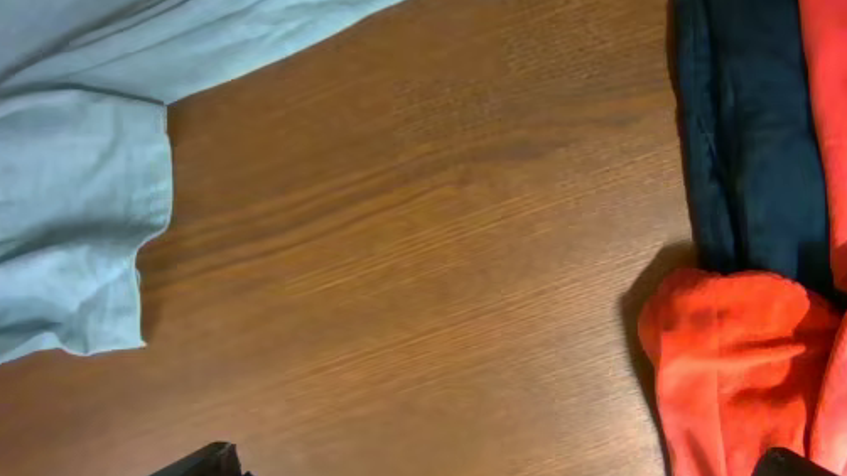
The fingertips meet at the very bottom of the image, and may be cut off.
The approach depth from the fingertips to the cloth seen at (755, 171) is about 21.2 centimeters.
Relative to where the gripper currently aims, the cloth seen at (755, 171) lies 13.5 centimeters to the right and 0.1 centimeters up.
